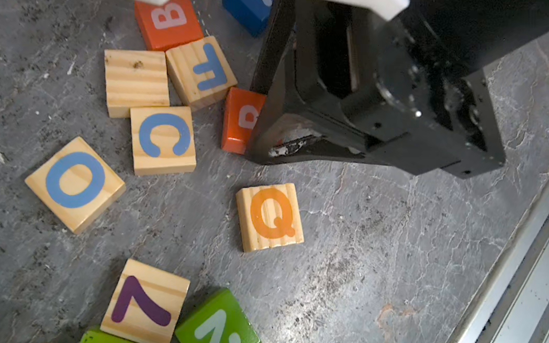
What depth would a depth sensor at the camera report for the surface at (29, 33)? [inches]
Approximately 6.8 inches
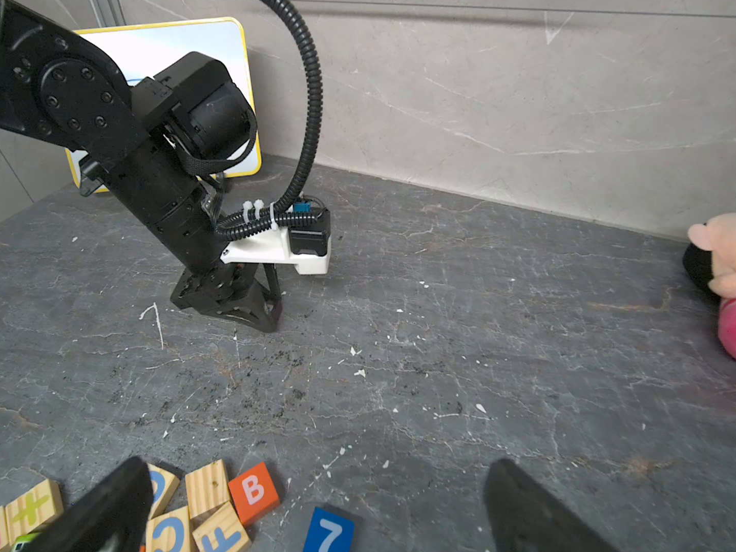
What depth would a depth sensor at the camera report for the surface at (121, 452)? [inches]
Approximately 10.6 inches
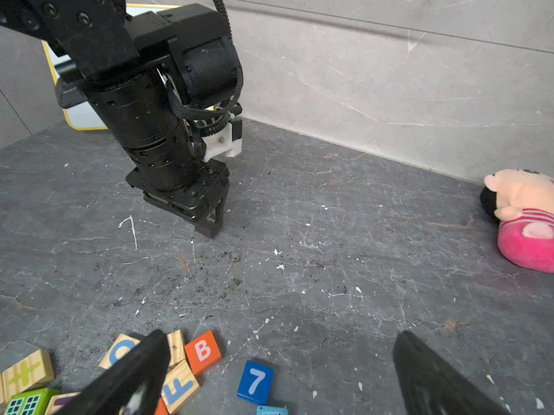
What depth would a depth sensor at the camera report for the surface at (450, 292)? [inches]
Approximately 12.6 inches
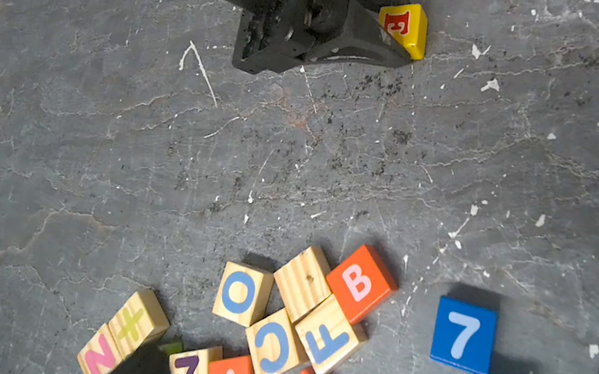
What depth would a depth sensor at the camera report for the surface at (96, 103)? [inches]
Approximately 17.0 inches
